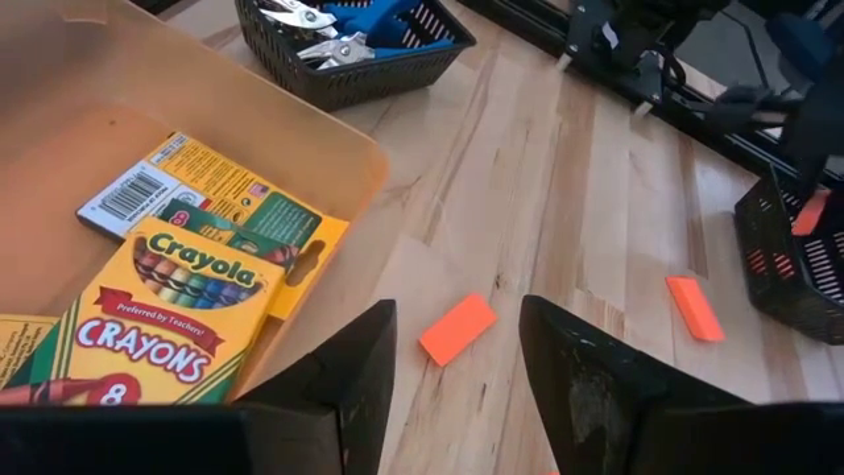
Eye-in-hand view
<question>On screen, must the orange stub @ (452, 334) move down or up to reach the translucent orange plastic bin @ (112, 81)?</question>
<answer>Up</answer>
<question>Taking the orange stub @ (452, 334) as the fixed target, in which direction, right or left, must the translucent orange plastic bin @ (112, 81) travel within the frame?</question>
<answer>Right</answer>
<question>Is the orange stub @ (452, 334) too wide for gripper fingers that max out at 9 mm?</question>
<answer>Yes</answer>
